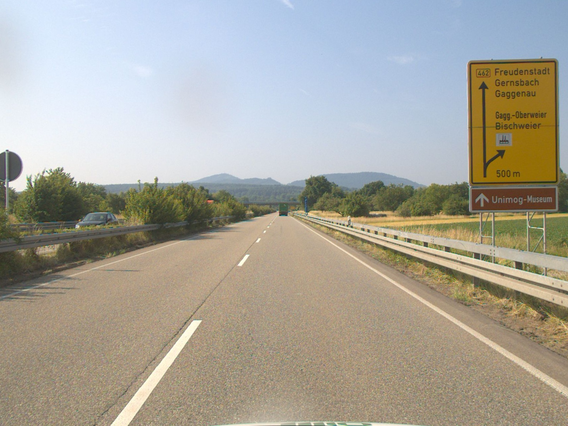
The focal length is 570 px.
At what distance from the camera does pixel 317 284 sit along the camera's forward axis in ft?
40.7

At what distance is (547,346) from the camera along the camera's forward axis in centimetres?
728

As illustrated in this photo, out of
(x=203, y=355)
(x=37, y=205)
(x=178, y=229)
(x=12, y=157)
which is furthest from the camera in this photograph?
(x=37, y=205)

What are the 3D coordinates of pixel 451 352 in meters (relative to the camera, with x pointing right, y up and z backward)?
(1.86, -1.48, -6.35)

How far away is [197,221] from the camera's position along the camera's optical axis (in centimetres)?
4599

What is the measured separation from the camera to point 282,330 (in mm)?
7476

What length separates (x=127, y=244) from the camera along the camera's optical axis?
25016 millimetres

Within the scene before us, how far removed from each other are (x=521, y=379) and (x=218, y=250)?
17.5 metres

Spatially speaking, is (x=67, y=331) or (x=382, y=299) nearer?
(x=67, y=331)

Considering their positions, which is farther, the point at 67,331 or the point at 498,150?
the point at 498,150

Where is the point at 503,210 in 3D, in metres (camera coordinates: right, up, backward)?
(5.92, 0.06, -15.33)

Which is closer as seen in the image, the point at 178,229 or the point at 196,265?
the point at 196,265

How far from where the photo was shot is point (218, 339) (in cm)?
700

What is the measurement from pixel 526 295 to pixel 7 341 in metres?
7.33

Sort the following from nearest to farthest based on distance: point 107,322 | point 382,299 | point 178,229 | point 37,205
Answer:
point 107,322 → point 382,299 → point 178,229 → point 37,205

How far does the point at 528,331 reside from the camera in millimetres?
8001

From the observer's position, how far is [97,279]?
1268 centimetres

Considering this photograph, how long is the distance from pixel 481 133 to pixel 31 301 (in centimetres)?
1154

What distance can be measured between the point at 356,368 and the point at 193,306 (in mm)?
4213

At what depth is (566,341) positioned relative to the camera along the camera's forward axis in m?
7.34

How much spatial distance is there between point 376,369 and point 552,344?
2965mm

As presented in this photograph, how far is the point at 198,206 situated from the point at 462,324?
3847 centimetres

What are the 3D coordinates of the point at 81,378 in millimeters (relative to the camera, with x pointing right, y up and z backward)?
(-1840, -1434, -5265)
